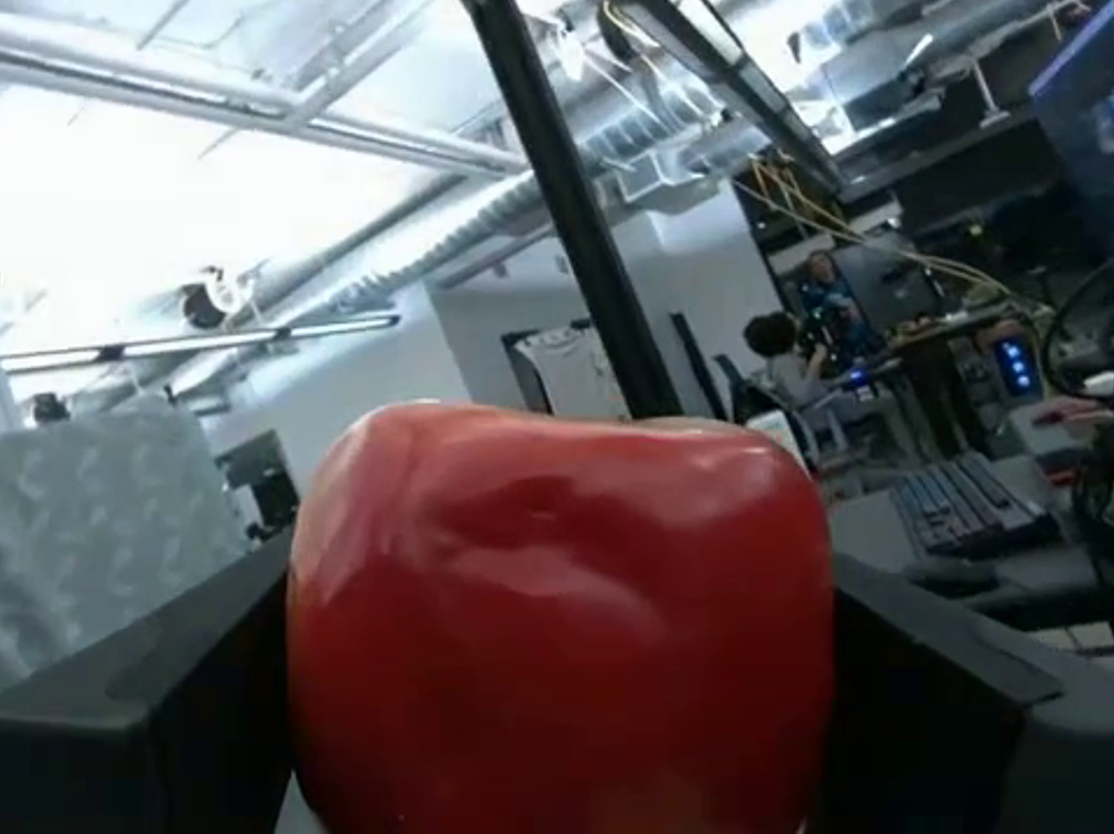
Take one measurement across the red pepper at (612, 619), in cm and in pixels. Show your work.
Actual size ≈ 5.6 cm
Edges: (290, 619), (830, 619)
Apparent size = 830 - 290 = 540 px
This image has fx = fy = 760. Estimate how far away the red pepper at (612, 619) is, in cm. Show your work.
Depth = focal length · actual size / apparent size = 760 · 5.6 / 540 = 7.9 cm
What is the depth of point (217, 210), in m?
4.140
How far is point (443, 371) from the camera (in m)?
5.227
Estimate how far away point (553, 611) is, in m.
0.073
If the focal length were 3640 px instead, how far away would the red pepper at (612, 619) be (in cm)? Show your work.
Depth = focal length · actual size / apparent size = 3640 · 5.6 / 540 = 37.7 cm
